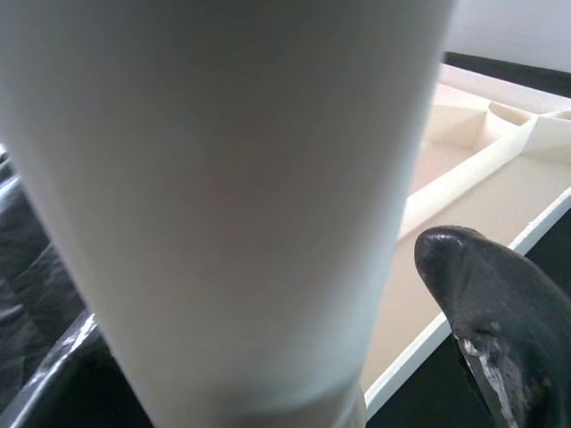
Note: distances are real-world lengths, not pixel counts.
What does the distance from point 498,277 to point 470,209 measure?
23.9cm

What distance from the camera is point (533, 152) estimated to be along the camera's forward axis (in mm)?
336

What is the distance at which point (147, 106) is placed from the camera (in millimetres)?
45

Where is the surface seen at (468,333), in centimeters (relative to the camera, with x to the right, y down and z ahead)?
(3.6, 2.5, 7.1)

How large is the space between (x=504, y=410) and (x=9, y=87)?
8.8 cm

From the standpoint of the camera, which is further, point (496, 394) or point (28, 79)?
point (496, 394)

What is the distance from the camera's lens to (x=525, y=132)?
1.075ft

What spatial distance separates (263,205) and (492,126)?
1.192 feet

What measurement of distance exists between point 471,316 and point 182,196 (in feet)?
0.195

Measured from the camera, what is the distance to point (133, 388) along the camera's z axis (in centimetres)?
6.3

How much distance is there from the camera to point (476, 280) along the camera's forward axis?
2.79 inches

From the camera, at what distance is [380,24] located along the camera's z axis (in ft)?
0.141

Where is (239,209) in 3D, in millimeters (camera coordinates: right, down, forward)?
(-6, 0, 50)

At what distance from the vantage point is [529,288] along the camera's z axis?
6.2cm

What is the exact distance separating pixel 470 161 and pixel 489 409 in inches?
10.42

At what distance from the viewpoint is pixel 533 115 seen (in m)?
0.332

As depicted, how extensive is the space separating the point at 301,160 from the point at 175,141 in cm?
1.6

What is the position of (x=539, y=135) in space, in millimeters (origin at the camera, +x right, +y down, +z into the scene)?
(232, -67, 328)

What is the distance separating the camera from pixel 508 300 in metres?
0.063
